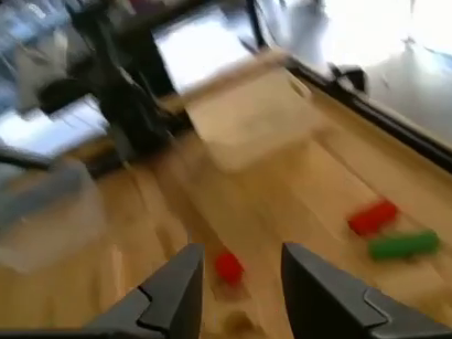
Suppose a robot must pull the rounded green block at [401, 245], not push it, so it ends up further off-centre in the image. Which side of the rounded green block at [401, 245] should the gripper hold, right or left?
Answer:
Right
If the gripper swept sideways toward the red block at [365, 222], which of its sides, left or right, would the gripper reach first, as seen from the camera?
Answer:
Left
